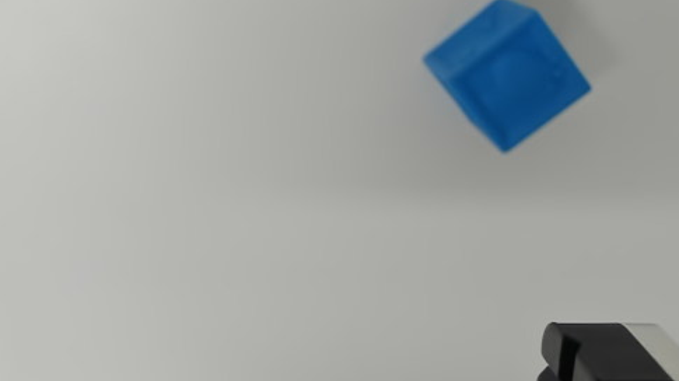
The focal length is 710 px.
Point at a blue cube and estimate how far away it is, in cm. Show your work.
Location: (504, 67)
Edge pixels: (469, 22), (547, 121)
Span in the image = sqrt((547 - 469)**2 + (121 - 22)**2) = 126 px
True span ~ 6.9 cm
Depth = focal length * true span / span in the image = 710 * 6.9 / 126 = 38.9 cm
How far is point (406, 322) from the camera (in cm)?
45.6
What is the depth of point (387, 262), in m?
0.443
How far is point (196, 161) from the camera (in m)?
0.417
